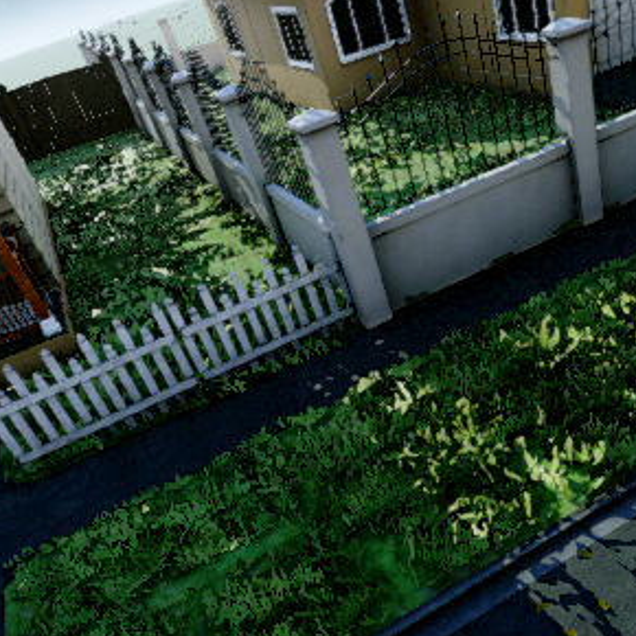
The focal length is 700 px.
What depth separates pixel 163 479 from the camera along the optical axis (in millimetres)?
7175

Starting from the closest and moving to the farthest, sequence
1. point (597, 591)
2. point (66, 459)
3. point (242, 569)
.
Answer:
point (597, 591) < point (242, 569) < point (66, 459)

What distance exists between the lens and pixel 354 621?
5.00m

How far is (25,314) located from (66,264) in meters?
2.92

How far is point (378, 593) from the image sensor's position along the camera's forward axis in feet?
16.6

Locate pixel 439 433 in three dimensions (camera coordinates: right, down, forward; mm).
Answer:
(1159, 1100, 6460)

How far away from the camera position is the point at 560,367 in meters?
6.64

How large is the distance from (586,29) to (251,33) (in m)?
15.8

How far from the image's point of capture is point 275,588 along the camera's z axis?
5.50m

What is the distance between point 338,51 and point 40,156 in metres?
11.4

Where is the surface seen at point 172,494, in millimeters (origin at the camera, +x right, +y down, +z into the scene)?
(-1329, 1684, 6754)

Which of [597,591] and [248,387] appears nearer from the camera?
[597,591]

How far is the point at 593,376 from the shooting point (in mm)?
6342

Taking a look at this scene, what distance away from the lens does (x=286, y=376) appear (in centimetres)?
820

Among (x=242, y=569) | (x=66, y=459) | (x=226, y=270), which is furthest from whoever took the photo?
(x=226, y=270)

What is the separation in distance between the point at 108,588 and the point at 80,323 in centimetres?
589

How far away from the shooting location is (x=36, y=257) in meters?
11.6

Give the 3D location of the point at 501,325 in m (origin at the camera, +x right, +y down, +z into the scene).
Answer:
(2.07, 0.10, 7.71)

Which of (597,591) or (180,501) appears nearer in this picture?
(597,591)

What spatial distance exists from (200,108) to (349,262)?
21.5 feet

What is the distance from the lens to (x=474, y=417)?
6.34m

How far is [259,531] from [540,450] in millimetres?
2545

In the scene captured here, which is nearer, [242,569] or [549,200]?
[242,569]
